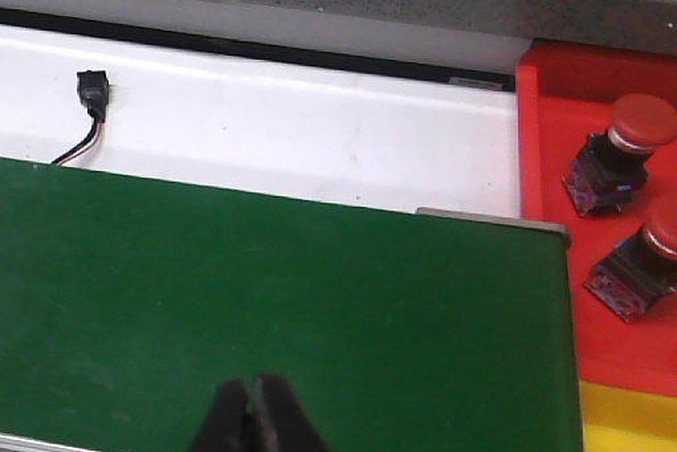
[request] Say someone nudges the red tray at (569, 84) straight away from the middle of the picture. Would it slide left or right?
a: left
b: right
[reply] b: right
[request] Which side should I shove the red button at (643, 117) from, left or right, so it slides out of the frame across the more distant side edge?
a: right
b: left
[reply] a: right
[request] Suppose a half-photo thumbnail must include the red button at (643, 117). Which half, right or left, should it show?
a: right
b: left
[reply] a: right
